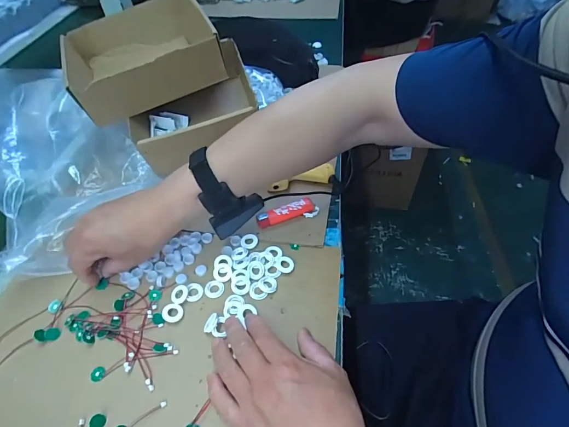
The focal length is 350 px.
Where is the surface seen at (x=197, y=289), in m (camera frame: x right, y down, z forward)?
(-0.106, 0.092, 0.424)

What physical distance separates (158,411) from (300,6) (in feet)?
3.623

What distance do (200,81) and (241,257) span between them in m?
0.269

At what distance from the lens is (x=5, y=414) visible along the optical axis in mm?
342

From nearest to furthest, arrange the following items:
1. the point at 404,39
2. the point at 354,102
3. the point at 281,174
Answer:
the point at 354,102 < the point at 281,174 < the point at 404,39

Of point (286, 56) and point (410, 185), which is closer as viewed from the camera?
point (286, 56)

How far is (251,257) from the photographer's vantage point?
0.445 metres

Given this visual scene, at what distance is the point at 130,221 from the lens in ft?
1.241

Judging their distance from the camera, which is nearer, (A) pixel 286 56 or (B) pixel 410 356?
(B) pixel 410 356

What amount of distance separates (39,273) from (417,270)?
1143 mm

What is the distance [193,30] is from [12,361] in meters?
0.545

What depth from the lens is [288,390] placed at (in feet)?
0.979

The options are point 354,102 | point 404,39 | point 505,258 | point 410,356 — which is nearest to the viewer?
point 354,102

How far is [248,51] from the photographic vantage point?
2.169ft

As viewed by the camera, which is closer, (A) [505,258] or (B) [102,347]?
(B) [102,347]

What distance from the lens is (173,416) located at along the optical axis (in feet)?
1.105

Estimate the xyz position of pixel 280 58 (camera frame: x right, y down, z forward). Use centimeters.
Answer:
(-0.6, -28.2, 63.4)

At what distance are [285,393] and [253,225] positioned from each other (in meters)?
0.230

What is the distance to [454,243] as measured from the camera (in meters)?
1.319

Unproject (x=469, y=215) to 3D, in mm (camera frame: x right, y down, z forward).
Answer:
(731, 10, 1378)

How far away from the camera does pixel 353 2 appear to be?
1.220 metres

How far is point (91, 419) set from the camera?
1.085 ft

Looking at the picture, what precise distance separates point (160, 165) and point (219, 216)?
0.151 m
